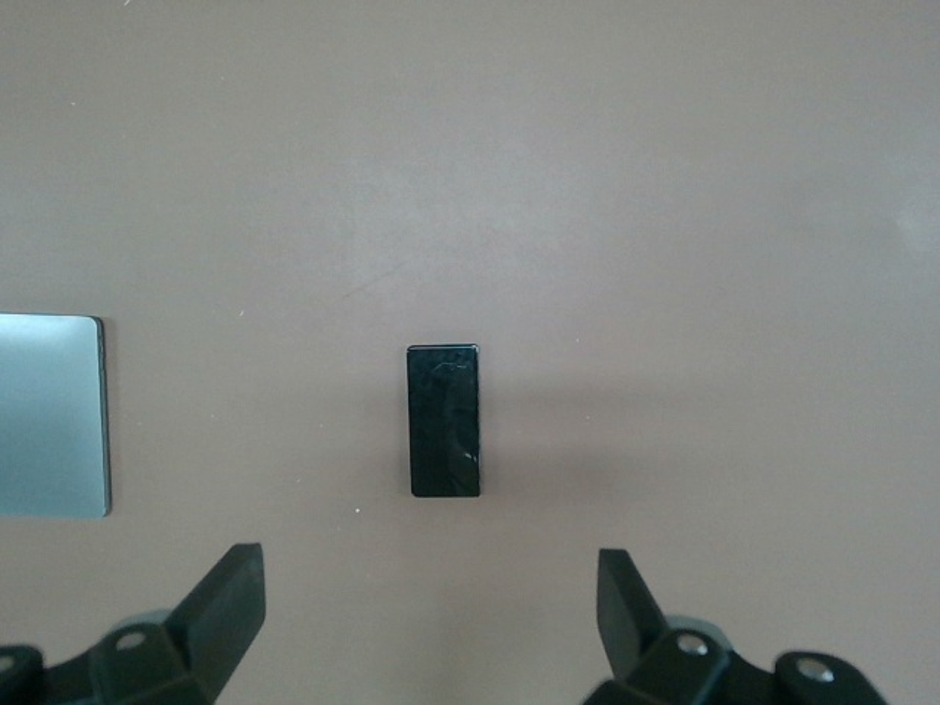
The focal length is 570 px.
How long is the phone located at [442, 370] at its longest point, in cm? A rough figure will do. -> 15 cm
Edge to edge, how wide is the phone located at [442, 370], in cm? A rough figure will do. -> 7 cm
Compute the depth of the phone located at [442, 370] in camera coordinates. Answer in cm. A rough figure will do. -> 57 cm
